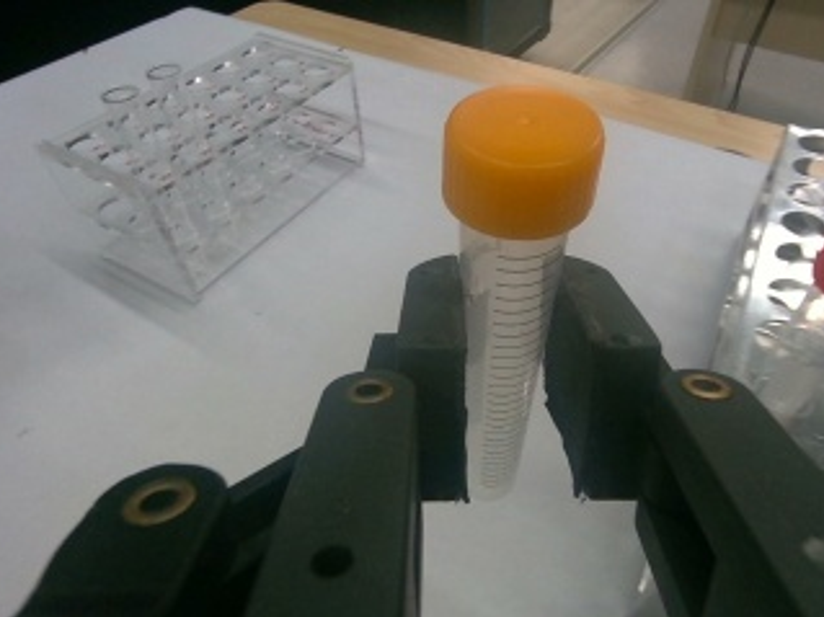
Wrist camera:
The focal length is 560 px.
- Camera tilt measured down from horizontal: 47 degrees
